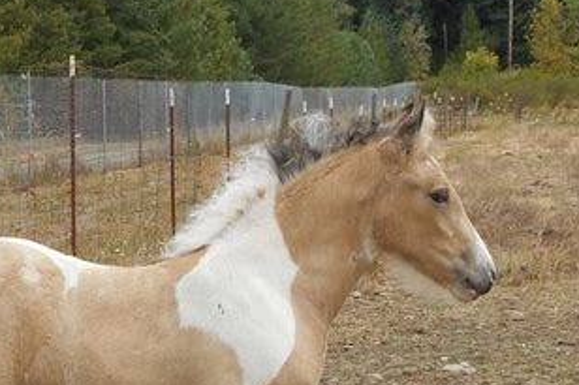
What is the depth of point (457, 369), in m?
6.953
